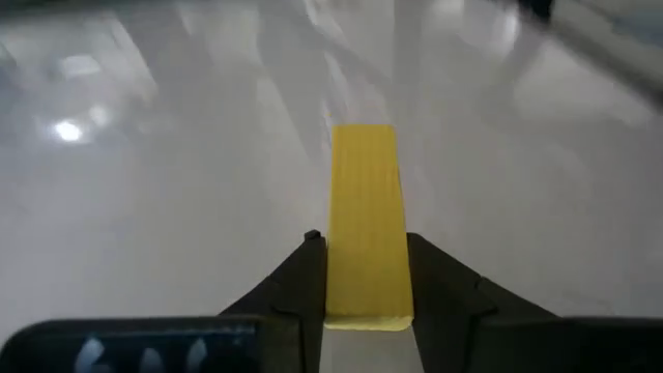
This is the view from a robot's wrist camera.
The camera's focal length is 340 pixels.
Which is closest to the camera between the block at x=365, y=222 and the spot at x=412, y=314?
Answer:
the spot at x=412, y=314
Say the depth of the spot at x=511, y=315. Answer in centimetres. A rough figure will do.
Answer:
approx. 6 cm
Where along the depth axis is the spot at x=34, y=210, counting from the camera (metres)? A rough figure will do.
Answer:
approx. 0.17 m
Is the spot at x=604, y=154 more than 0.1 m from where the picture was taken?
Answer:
yep
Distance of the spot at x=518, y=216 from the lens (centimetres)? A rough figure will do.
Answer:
approx. 15 cm
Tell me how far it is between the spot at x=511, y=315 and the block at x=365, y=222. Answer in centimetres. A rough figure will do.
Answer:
approx. 5 cm
